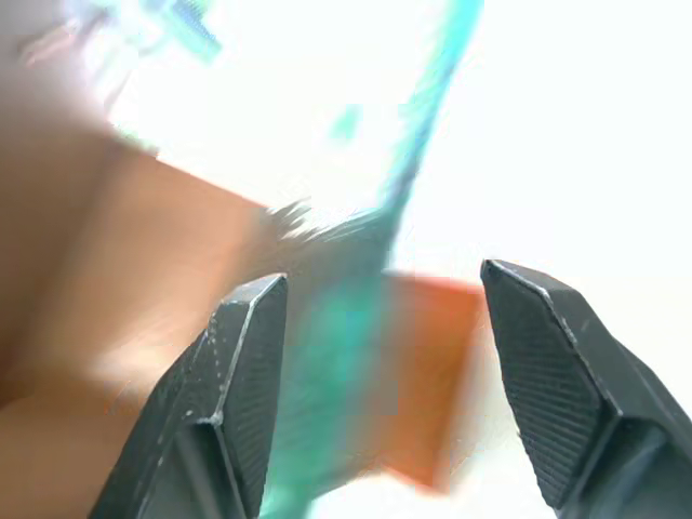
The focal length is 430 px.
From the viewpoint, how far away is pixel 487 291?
0.103 m

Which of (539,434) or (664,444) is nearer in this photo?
(664,444)

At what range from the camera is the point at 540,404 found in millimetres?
76

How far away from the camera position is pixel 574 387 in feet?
0.212

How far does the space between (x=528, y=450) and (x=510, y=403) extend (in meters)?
0.010

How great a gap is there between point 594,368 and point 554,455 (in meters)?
0.019

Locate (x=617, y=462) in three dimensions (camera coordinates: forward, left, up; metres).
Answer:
(0.060, -0.039, -0.029)

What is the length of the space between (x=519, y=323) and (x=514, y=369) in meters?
0.011

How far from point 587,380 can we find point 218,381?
0.178ft

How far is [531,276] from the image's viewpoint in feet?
0.277

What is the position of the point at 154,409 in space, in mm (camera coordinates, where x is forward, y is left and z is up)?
(64, 29, -22)

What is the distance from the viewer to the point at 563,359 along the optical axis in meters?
0.067

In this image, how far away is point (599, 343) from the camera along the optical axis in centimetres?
6.6

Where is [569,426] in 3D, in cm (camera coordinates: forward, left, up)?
(6.6, -3.5, -2.6)

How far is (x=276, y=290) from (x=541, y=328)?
0.052 meters

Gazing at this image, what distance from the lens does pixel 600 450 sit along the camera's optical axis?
6.1cm

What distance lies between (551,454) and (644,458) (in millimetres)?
16

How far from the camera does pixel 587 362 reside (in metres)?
0.063

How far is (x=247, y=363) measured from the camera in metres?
0.069
